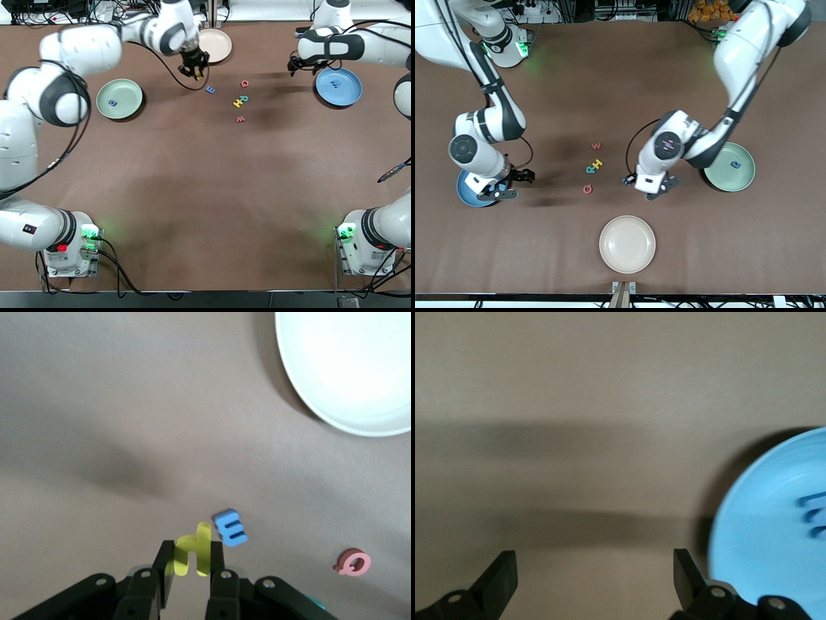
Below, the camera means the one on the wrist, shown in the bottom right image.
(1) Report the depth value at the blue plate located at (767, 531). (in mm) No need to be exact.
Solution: It's roughly 223 mm from the lens.
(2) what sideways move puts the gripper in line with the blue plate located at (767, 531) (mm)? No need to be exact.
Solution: Looks like 142 mm right.
